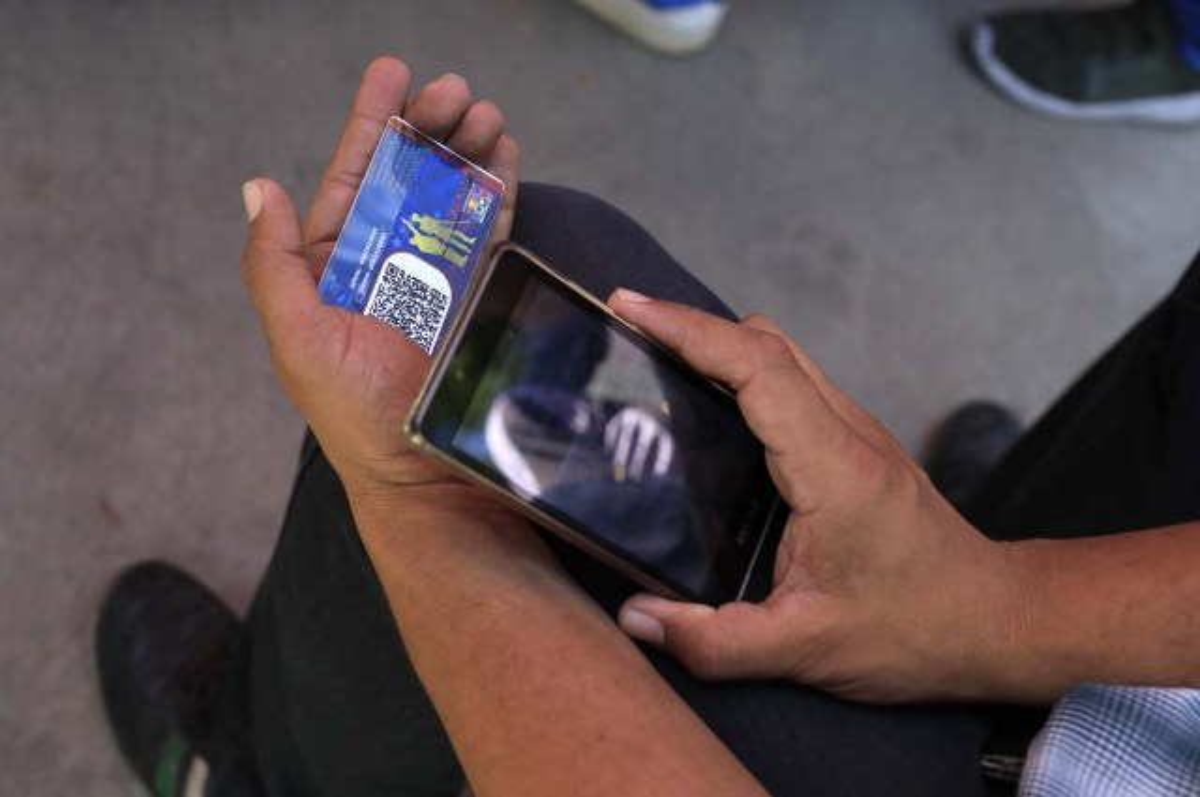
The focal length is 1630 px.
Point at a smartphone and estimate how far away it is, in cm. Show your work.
Pixel: (599, 436)
Endpoints: (456, 323), (767, 571)
Span in pixels = sqrt((767 - 456)**2 + (571 - 323)**2) = 398 px
True span ~ 14.5 cm
Depth = focal length * true span / span in pixels = 1630 * 14.5 / 398 = 59.4 cm
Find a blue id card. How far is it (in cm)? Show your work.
Pixel: (413, 235)
Endpoints: (389, 323), (439, 143)
Span in pixels = sqrt((439 - 389)**2 + (323 - 143)**2) = 187 px
True span ~ 7.2 cm
Depth = focal length * true span / span in pixels = 1630 * 7.2 / 187 = 62.8 cm
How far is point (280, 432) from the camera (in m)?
0.93
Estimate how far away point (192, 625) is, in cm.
85.4
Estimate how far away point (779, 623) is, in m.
0.58
